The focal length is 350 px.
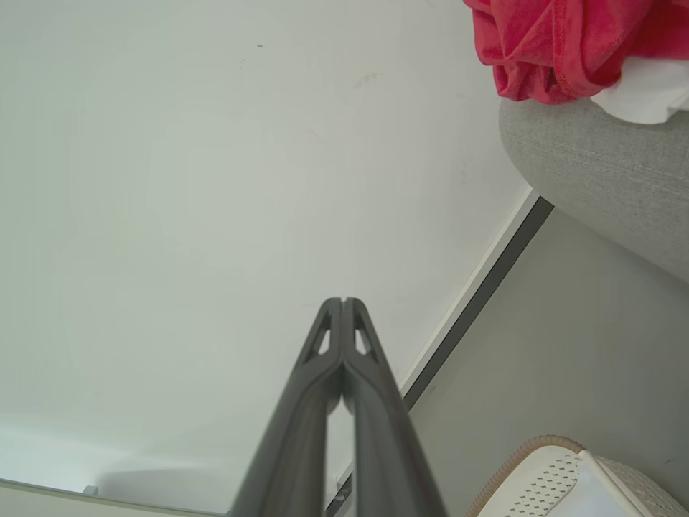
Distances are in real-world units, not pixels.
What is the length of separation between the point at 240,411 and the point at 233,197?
56.0 centimetres

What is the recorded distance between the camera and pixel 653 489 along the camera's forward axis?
35.9 cm

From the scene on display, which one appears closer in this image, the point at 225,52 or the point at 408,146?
the point at 225,52

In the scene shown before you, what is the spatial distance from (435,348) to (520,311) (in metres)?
0.218

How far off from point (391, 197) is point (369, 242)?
0.098 metres

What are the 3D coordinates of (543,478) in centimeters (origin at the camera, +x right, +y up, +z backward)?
(26.0, -28.7, -42.5)

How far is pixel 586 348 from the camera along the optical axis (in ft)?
1.764

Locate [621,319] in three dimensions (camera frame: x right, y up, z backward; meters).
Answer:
(0.415, -0.091, -0.503)

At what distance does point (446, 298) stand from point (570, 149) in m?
0.539

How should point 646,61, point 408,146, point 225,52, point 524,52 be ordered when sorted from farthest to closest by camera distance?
1. point 408,146
2. point 225,52
3. point 524,52
4. point 646,61

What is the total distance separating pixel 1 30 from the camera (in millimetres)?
495

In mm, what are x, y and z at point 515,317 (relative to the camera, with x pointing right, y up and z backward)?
(349, -121, -702)

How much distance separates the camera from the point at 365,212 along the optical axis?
2.198 ft

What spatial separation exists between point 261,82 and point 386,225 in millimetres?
321

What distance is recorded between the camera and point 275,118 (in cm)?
58.5

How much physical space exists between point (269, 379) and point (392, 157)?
58.1 cm

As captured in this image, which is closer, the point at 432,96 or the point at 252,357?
the point at 432,96

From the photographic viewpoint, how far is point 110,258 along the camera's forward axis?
2.175 feet

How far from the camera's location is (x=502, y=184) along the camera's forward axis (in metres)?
0.671

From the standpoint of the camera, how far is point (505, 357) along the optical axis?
2.265 feet

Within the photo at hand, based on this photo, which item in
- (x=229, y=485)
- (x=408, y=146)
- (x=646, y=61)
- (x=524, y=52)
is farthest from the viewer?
(x=229, y=485)

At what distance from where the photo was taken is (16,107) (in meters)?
0.539

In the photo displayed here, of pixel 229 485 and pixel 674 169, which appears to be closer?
pixel 674 169
